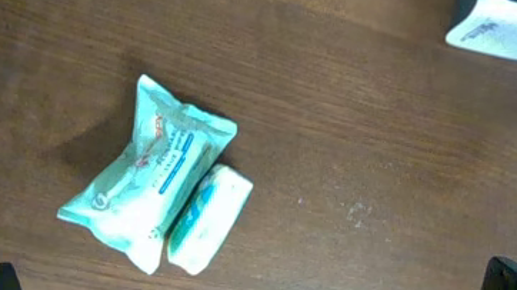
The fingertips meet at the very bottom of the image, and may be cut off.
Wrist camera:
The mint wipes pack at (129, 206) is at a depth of 12.6 inches.
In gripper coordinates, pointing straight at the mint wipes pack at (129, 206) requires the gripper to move down.
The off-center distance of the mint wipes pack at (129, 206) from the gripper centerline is 3.4 inches to the left.
